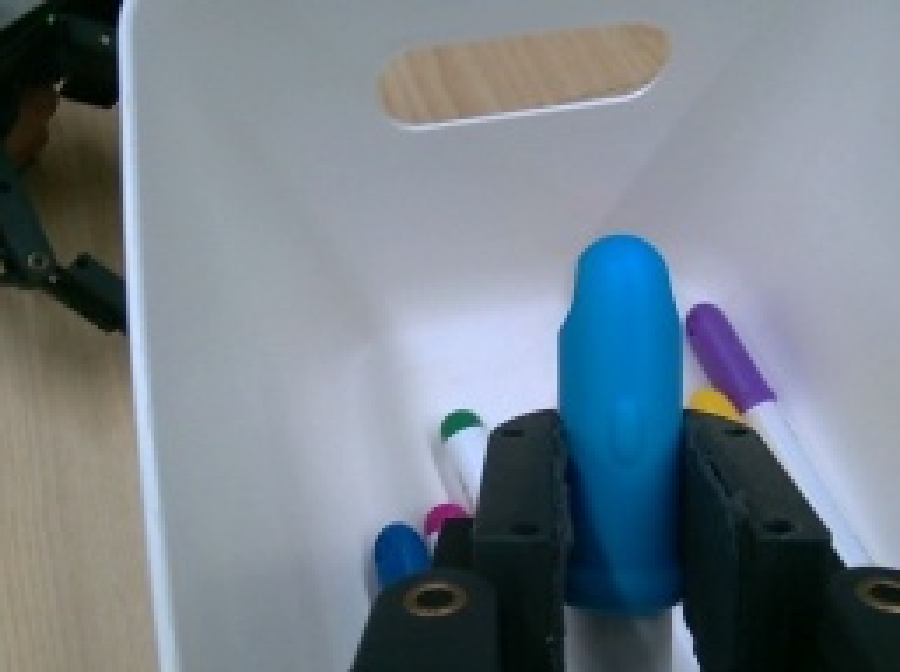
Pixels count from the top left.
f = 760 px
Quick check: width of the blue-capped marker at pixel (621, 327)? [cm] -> 1.5 cm
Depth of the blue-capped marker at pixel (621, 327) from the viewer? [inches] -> 4.1 in
